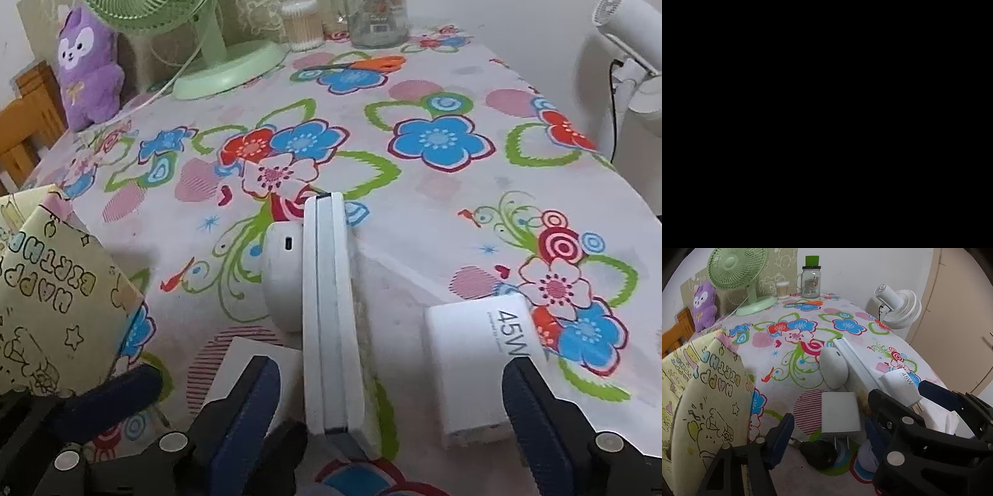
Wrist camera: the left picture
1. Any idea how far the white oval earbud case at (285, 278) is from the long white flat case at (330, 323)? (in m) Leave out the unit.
0.034
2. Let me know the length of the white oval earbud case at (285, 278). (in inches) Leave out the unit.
2.0
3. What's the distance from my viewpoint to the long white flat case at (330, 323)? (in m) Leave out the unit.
0.144
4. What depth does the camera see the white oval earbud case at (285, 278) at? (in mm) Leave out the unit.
164
